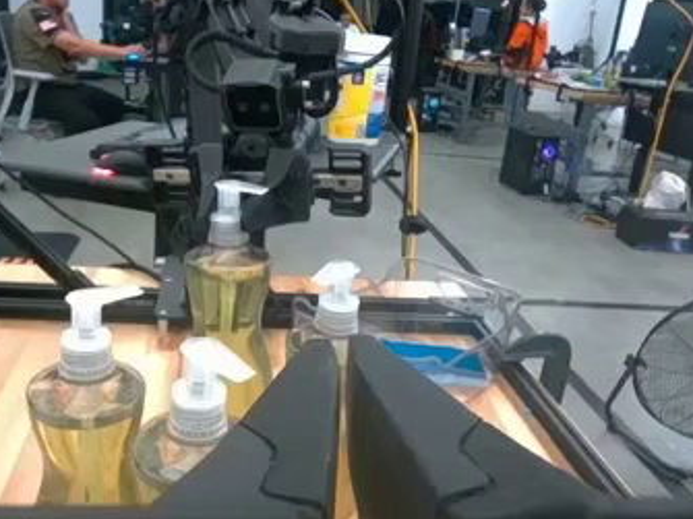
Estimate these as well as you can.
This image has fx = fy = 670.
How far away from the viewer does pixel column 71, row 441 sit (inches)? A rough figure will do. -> ~13 inches
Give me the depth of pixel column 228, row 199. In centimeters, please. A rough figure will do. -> ~45 centimeters
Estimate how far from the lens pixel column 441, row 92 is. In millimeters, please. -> ~6693 millimeters
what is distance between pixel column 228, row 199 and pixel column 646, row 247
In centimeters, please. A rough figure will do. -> ~440 centimeters
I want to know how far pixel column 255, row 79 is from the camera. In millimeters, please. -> ~497 millimeters
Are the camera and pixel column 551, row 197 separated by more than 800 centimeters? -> no
